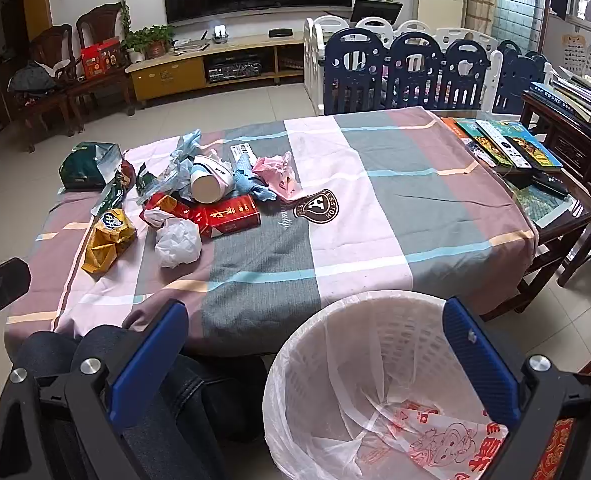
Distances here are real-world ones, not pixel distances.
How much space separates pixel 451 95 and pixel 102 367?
214.2 cm

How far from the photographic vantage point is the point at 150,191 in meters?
0.46

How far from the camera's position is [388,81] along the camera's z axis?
1.59 m

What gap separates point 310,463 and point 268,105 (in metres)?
2.16

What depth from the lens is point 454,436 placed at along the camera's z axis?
0.31 meters

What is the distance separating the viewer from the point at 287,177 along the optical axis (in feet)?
1.71

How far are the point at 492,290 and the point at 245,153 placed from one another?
552 millimetres

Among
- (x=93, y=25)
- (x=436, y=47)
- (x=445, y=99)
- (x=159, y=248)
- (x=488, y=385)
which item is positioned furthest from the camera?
(x=93, y=25)

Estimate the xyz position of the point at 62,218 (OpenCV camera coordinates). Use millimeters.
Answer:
(-515, -34, 534)

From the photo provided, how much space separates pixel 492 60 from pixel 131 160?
6.982 feet

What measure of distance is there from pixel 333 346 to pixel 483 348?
1.057 ft

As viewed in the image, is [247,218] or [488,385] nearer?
[488,385]

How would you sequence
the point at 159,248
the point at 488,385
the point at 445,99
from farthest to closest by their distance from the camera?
the point at 445,99 → the point at 159,248 → the point at 488,385

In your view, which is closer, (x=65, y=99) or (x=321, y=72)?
(x=321, y=72)

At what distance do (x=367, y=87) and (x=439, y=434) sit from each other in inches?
68.66

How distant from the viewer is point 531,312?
0.80 meters

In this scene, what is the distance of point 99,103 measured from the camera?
2357mm

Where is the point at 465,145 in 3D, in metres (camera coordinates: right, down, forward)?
(0.400, -0.218, 0.620)

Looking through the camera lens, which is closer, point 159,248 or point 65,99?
point 159,248

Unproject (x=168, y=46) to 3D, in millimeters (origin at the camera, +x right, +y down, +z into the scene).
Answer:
(-1125, -1602, 2078)

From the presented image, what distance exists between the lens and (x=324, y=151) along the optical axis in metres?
0.64

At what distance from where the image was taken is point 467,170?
0.57 m

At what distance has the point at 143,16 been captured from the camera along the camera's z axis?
1.96 metres
